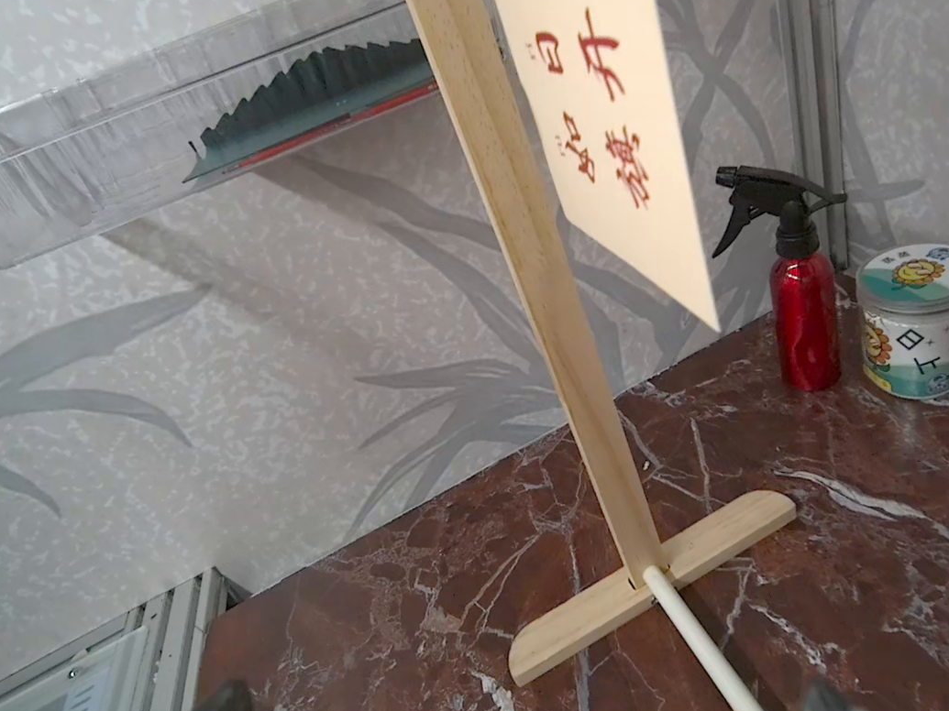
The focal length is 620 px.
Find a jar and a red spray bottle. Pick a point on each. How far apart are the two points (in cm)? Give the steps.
Jar: at (917, 324), depth ≈ 45.2 cm
Red spray bottle: at (807, 306), depth ≈ 49.3 cm
Difference across the image ≈ 6.4 cm
Depth difference = 49.3 − 45.2 = 4.1 cm
Straight-line distance = √(difference across the image² + depth difference²) = √(6.4² + 4.1²) = 7.6 cm
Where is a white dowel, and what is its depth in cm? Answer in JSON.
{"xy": [715, 668], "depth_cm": 35.8}
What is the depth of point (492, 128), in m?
0.260
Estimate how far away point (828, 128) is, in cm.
61.3
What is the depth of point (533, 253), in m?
0.293
